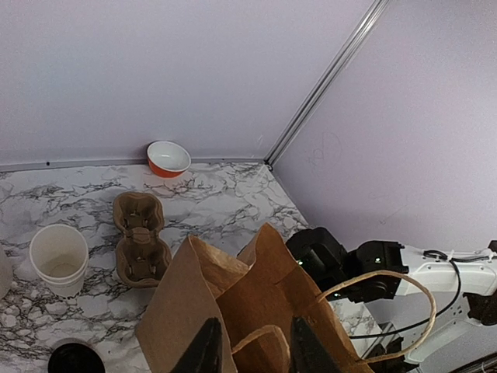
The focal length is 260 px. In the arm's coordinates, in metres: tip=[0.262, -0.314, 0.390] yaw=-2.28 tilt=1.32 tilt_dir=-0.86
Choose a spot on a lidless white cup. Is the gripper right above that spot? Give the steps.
Lidless white cup: pixel (57, 248)
Spot straight below the gripper: below the picture
Offset right in the picture ≈ -0.183 m
Offset up in the picture ≈ 0.154 m
Picture right, in the arm's axes = (cos(yaw), sin(yaw)) = (cos(-2.28), sin(-2.28)) = (-0.651, -0.759)
Picture up, in the arm's axes = (-sin(yaw), cos(yaw)) = (0.759, -0.651)
Move = offset right · picture right + offset up · picture up = -0.183 · (-0.651, -0.759) + 0.154 · (0.759, -0.651) = (0.236, 0.039) m
New position = tip + move = (0.262, -0.314) + (0.236, 0.039) = (0.498, -0.275) m
Length of the move = √(0.236² + 0.039²) = 0.239 m
Lined up (within 0.02 m)? 0.239 ≥ 0.02, so no
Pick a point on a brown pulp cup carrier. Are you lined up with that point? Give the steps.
Brown pulp cup carrier: pixel (144, 258)
Spot straight below the gripper: below the picture
Offset right in the picture ≈ -0.040 m
Offset up in the picture ≈ 0.234 m
Picture right, in the arm's axes = (cos(yaw), sin(yaw)) = (cos(-2.28), sin(-2.28)) = (-0.651, -0.759)
Picture up, in the arm's axes = (-sin(yaw), cos(yaw)) = (0.759, -0.651)
Move = offset right · picture right + offset up · picture up = -0.040 · (-0.651, -0.759) + 0.234 · (0.759, -0.651) = (0.204, -0.122) m
New position = tip + move = (0.262, -0.314) + (0.204, -0.122) = (0.466, -0.436) m
Length of the move = √(0.204² + (-0.122)²) = 0.238 m
Lined up (within 0.02 m)? 0.238 ≥ 0.02, so no
